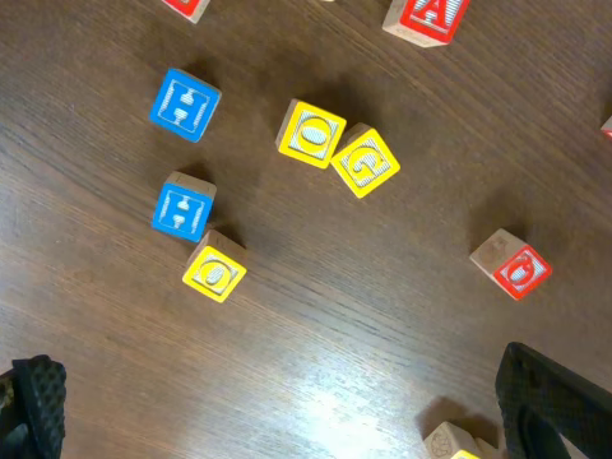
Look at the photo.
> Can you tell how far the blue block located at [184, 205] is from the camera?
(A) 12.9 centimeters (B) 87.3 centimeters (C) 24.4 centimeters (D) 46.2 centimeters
C
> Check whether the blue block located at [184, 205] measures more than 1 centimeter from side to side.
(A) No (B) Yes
B
